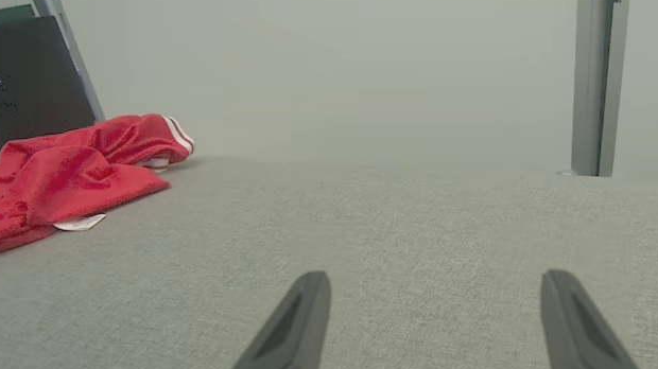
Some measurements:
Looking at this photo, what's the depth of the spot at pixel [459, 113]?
79.5 cm
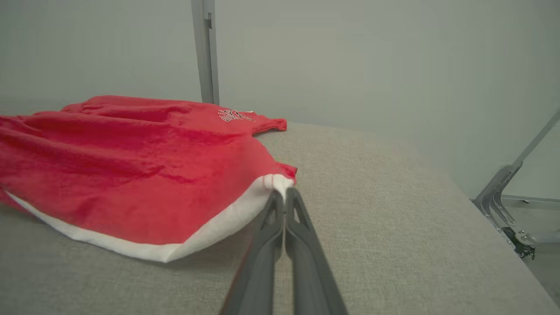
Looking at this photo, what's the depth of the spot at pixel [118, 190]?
19.6 cm
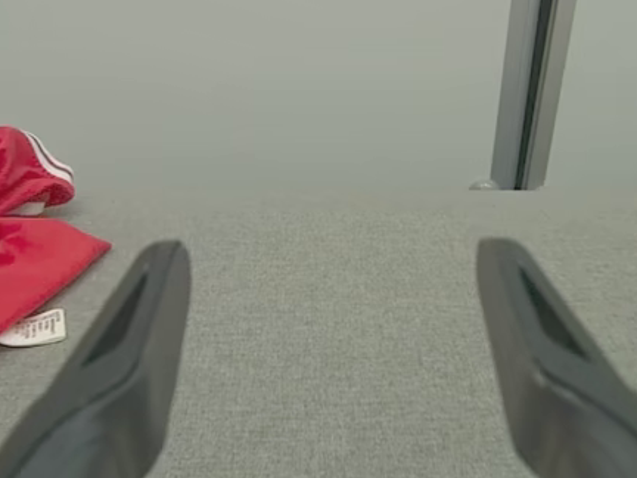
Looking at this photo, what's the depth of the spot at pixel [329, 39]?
77.2 cm
